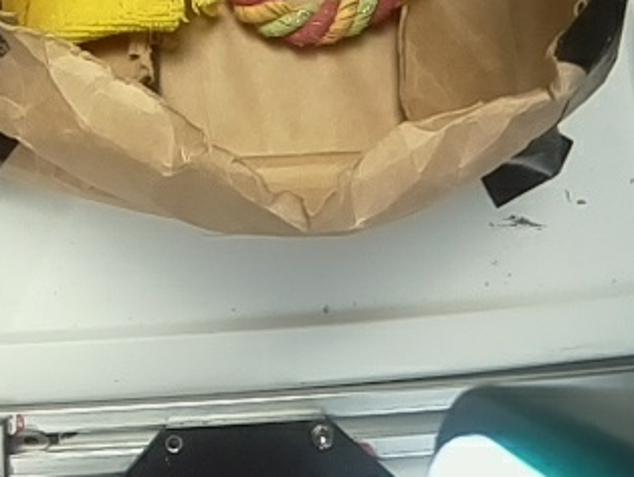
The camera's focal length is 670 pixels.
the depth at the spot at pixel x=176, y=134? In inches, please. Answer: 6.3 inches.
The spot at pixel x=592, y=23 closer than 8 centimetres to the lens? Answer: No.
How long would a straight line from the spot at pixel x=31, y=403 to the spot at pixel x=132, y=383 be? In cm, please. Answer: 4.4 centimetres.
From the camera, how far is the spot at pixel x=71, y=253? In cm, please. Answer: 26.8 centimetres.
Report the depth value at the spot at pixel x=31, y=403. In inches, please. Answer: 10.4 inches.
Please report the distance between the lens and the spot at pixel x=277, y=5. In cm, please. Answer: 27.0 centimetres.
